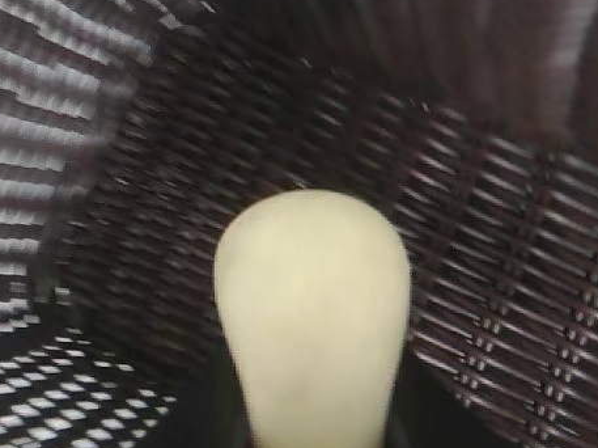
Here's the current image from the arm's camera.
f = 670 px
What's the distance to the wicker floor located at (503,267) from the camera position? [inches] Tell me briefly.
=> The depth of the wicker floor located at (503,267) is 8.0 inches.
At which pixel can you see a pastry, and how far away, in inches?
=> I can't see the pastry here.
